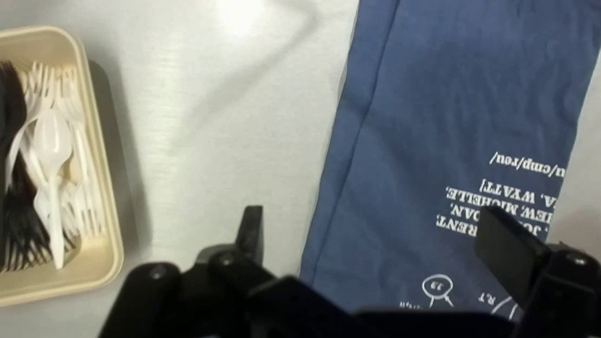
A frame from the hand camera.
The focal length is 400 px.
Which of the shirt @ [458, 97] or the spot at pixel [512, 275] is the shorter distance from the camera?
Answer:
spot at pixel [512, 275]
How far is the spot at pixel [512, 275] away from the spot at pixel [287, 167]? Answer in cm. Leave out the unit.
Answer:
26.8
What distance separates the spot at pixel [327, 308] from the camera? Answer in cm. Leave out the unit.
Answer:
8.9
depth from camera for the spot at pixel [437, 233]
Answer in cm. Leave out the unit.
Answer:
39.4
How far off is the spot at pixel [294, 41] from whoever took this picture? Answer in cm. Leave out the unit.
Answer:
38.0
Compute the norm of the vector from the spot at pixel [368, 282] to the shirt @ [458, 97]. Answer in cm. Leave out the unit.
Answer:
20.1
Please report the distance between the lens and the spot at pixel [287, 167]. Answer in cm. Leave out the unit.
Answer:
38.7
